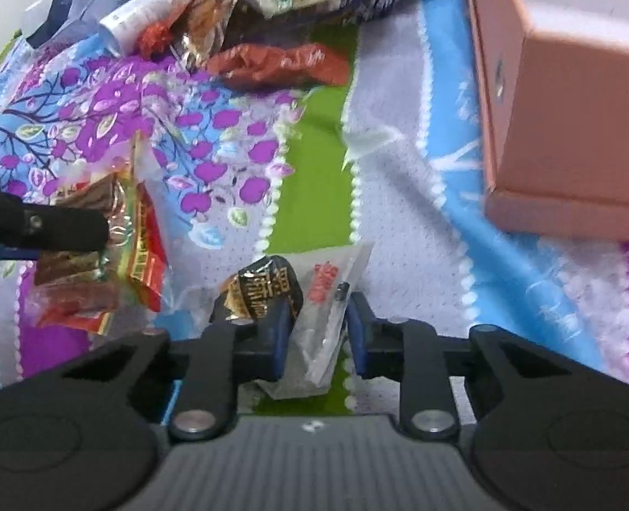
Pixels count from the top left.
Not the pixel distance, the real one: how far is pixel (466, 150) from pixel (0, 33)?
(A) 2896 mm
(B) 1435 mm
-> B
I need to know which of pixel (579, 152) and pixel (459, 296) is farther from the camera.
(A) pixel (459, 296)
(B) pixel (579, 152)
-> A
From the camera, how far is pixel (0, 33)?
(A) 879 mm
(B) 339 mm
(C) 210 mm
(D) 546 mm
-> A
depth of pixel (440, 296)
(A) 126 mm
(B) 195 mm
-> B
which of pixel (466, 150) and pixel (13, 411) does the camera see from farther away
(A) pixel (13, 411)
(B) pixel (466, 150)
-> B
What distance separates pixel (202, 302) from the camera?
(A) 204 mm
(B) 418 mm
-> A
